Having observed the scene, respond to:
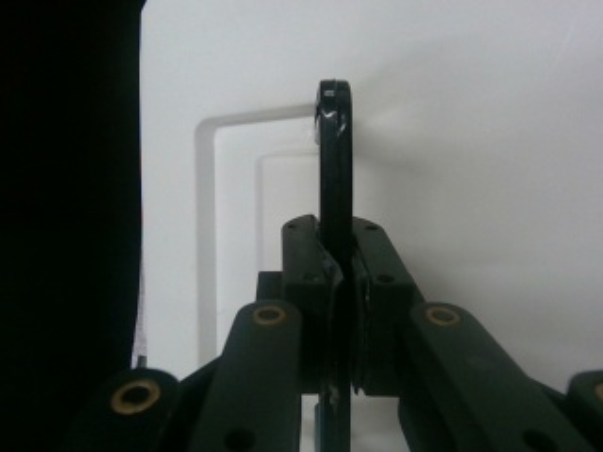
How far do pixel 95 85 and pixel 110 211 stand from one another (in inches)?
11.67

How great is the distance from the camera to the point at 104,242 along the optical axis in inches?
38.90

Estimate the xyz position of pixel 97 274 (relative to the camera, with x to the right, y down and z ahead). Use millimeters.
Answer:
(-510, 120, 1008)

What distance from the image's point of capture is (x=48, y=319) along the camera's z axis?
977 mm

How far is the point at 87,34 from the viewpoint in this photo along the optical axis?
0.914m

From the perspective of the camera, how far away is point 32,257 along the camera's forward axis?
95.3cm

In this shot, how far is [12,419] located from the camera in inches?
37.24

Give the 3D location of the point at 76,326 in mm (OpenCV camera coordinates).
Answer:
(-567, 254, 1016)

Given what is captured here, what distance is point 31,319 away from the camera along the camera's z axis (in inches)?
37.64

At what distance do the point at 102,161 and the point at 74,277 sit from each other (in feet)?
0.990

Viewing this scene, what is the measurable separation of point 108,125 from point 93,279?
0.382 meters

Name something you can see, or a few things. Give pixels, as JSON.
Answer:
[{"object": "black handle", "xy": [332, 161]}]

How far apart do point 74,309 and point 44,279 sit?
4.09 inches

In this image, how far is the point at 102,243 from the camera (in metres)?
0.992

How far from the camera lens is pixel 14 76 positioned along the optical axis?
0.863m
